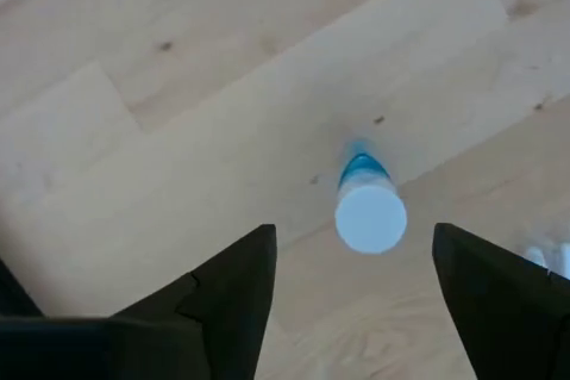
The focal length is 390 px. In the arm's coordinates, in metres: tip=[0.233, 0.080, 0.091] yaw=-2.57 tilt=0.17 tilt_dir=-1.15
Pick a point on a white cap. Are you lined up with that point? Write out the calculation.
White cap: pixel (370, 213)
Spot straight below the gripper: (345, 212)
Error right in the picture ≈ 0.009 m
Error up in the picture ≈ -0.001 m
Picture right, in the arm's axes = (cos(yaw), sin(yaw)) = (cos(-2.57), sin(-2.57)) = (-0.841, -0.541)
Picture up, in the arm's axes = (-sin(yaw), cos(yaw)) = (0.541, -0.841)
Move = error right × picture right + error up × picture up = 0.009 × (-0.841, -0.541) + (-0.001) × (0.541, -0.841) = (-0.008, -0.004) m
Goal = tip + move = (0.233, 0.080) + (-0.008, -0.004) = (0.225, 0.076) m
Distance to move = √((-0.008)² + (-0.004)²) = 0.009 m
Lined up (within 0.02 m)? 0.009 < 0.02, so yes
